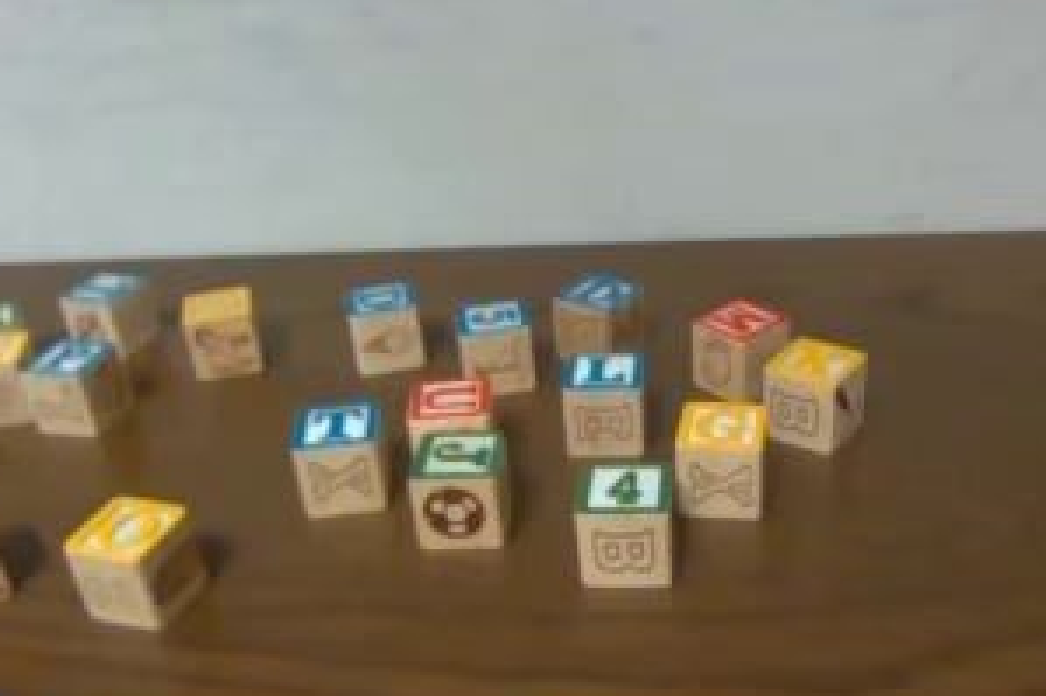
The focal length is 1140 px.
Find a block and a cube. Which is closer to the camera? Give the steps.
Block: at (131, 550), depth ~ 36.0 cm
Cube: at (813, 375), depth ~ 42.6 cm
Depths: 36.0 < 42.6
Closer: block
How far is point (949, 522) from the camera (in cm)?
39.6
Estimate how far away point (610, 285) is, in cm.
50.0
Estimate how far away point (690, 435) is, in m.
0.397
